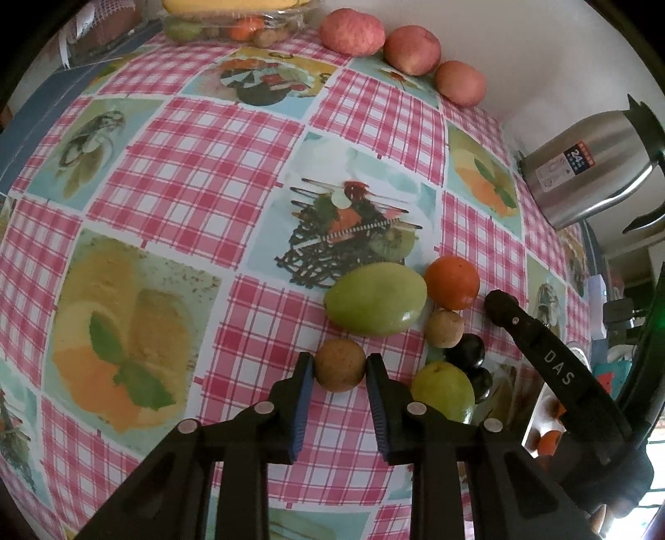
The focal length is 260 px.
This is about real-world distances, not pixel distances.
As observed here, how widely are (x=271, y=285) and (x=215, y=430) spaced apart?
8.6cm

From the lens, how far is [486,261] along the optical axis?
191mm

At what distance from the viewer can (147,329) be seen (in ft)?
0.355

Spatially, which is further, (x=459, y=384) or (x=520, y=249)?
(x=520, y=249)

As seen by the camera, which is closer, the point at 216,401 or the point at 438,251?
the point at 216,401

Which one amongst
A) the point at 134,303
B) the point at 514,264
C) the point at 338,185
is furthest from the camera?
the point at 514,264

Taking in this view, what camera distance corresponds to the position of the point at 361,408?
137 mm

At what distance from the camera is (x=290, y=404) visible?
0.253ft

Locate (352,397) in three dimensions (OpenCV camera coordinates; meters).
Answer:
(0.009, 0.060, 0.136)

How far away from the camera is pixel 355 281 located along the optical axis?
119mm

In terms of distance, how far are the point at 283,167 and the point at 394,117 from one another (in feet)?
0.413

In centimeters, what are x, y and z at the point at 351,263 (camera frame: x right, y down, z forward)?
(0.9, -1.7, 15.2)

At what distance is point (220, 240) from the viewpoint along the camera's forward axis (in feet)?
0.428

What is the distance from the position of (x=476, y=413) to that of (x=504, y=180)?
0.255m

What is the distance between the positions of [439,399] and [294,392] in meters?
0.081

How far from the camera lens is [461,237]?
0.611ft

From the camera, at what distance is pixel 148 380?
103 millimetres
